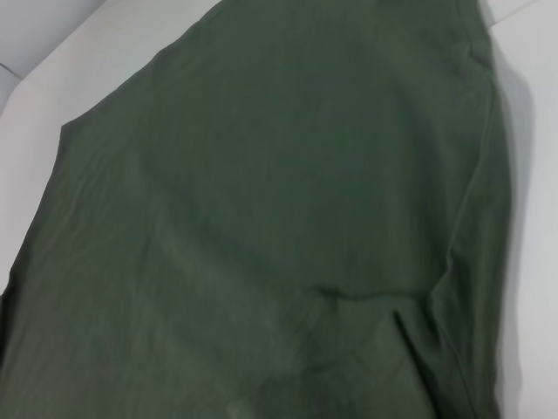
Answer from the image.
the spot at pixel <30, 248> z-depth = 588 mm.
the spot at pixel <480, 296> to the spot at pixel <425, 208> straight line = 56 mm.
the spot at pixel <237, 357> observed depth = 294 mm.
the spot at pixel <540, 399> range from camera = 191 mm.
distance between the spot at pixel <225, 389> and the spot at pixel <30, 248> = 392 mm.
the spot at pixel <225, 389> camera range = 289 mm.
